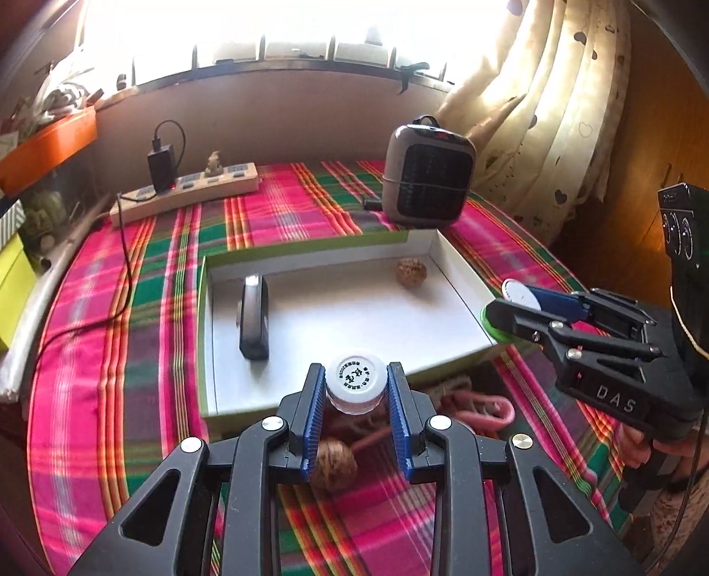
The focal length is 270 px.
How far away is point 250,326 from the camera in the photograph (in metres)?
0.181

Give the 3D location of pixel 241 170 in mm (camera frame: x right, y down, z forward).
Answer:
(-180, -208, 374)

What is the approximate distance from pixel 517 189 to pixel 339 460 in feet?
2.672

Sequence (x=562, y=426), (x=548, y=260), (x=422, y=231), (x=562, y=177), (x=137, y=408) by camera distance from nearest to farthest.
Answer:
(x=137, y=408) → (x=562, y=426) → (x=422, y=231) → (x=548, y=260) → (x=562, y=177)

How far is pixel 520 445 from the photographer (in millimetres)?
61

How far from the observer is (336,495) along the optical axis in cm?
13.6

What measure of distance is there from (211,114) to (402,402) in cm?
58.2

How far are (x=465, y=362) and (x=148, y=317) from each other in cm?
27.5

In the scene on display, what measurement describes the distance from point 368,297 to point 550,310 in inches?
6.09

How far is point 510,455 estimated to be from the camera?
60 mm

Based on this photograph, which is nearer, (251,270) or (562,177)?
(251,270)

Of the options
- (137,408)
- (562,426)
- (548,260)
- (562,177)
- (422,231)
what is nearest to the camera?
(137,408)

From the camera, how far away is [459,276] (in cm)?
26.3

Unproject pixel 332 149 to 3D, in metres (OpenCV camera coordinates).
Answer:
(-0.047, -0.331, 0.527)

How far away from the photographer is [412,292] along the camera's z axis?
0.856 ft

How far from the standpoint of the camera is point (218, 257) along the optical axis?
8.61 inches

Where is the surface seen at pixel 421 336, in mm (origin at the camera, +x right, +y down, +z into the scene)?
(57, 30, 226)

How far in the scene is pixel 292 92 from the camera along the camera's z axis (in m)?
0.415

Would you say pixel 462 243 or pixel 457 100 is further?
pixel 457 100

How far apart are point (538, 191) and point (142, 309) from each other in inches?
38.07

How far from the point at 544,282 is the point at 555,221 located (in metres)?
0.641

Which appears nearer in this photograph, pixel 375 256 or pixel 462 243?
pixel 375 256

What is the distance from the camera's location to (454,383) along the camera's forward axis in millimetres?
190
